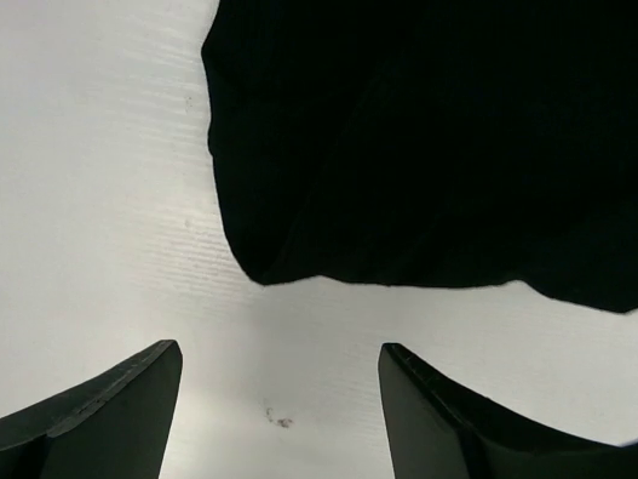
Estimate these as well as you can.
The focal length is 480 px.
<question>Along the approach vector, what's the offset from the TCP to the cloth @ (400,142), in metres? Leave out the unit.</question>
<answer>0.065</answer>
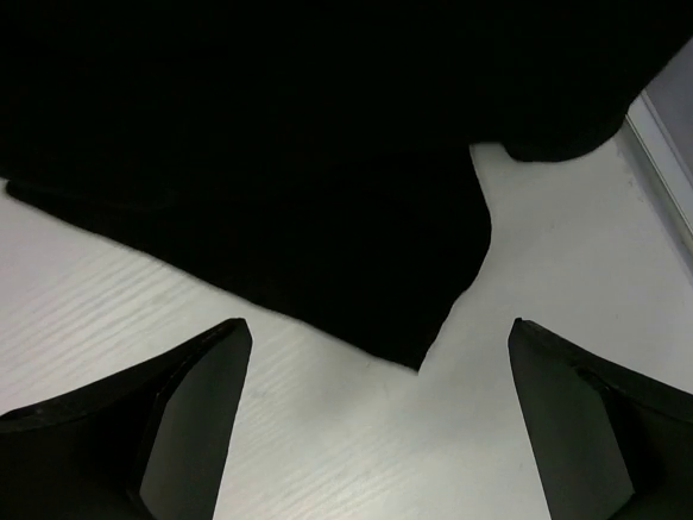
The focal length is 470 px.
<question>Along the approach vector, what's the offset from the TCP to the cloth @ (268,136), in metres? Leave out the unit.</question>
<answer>0.070</answer>
